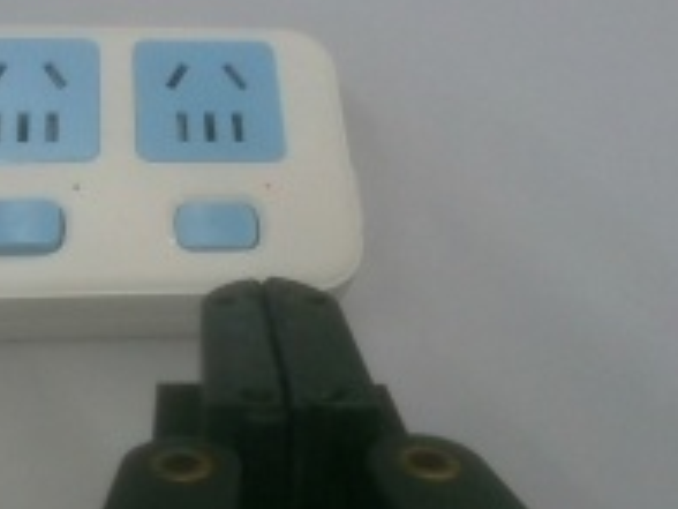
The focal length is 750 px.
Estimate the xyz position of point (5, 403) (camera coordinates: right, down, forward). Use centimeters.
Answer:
(-7.6, 3.4, 16.1)

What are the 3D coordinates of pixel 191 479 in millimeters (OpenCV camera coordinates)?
(-14, 21, 68)

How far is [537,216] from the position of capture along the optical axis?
0.725 feet

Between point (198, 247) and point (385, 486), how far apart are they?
3.85 inches

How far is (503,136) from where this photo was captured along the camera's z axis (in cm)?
23.0

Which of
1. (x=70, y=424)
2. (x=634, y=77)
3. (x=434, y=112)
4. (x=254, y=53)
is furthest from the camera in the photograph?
(x=634, y=77)

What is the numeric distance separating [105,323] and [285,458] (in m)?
0.096

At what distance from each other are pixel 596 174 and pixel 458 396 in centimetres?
8.2

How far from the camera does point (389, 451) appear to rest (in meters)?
0.076

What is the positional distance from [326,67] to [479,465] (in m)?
0.132

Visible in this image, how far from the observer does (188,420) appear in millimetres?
83

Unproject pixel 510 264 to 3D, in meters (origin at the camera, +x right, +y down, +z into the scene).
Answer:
(0.044, 0.003, 0.212)

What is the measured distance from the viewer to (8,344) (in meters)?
0.167

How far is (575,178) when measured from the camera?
230mm

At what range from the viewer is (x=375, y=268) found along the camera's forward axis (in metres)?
0.201

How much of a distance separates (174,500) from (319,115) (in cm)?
13.0

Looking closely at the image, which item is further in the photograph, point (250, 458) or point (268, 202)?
point (268, 202)

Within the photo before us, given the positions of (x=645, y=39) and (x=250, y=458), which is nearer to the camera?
(x=250, y=458)

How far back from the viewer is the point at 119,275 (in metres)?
0.152

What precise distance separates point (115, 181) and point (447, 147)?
0.101 m

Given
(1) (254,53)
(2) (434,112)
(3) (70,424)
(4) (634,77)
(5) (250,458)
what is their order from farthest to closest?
(4) (634,77), (2) (434,112), (1) (254,53), (3) (70,424), (5) (250,458)

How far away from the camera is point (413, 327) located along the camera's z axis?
0.645ft

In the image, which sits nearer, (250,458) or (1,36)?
(250,458)
